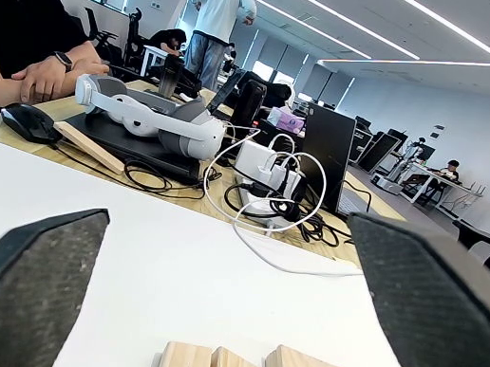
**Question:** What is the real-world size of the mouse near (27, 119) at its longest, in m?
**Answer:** ~0.101 m

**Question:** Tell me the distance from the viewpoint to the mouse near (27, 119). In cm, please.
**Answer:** ~47.0 cm

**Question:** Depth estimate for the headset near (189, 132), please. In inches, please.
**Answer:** ~21.2 in

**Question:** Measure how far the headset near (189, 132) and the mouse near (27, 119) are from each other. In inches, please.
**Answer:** ~10.4 in

